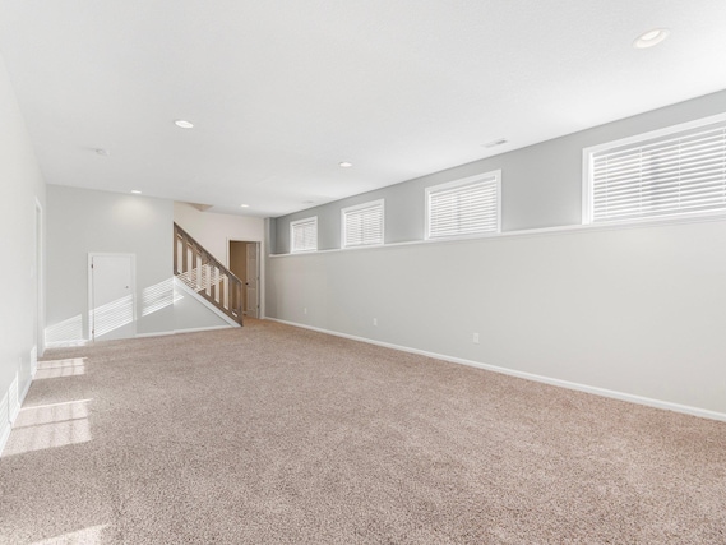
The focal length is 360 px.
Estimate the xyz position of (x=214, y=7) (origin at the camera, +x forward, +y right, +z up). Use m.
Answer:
(2.09, -0.85, 1.53)

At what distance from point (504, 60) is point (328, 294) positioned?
565 cm

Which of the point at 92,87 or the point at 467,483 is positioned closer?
the point at 467,483

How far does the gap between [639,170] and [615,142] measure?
1.24 feet

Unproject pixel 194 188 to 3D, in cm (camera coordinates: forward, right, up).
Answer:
(642, -296, 149)

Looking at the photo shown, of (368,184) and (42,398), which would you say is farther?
(368,184)

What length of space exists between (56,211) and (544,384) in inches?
316

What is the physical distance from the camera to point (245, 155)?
4.65 m

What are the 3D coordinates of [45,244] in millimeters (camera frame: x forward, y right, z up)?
(6151, -5257, 469)

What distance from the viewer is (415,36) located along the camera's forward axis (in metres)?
2.31

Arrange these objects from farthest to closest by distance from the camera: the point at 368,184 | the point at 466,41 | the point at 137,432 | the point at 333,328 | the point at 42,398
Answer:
1. the point at 333,328
2. the point at 368,184
3. the point at 42,398
4. the point at 137,432
5. the point at 466,41

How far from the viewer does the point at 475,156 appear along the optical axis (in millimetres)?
4642

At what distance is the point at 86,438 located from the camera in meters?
2.76

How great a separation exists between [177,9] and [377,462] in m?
3.00

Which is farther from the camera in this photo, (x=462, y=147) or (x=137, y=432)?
(x=462, y=147)

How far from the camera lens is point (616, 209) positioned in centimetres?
357

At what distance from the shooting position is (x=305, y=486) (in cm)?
205

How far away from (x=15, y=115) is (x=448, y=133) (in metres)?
3.98

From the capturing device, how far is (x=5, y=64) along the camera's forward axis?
2.67m

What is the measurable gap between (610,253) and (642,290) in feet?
1.48

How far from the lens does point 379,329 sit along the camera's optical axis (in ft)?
20.7

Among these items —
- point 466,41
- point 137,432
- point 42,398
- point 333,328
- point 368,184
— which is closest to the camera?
point 466,41

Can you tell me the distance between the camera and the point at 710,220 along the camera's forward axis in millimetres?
2923
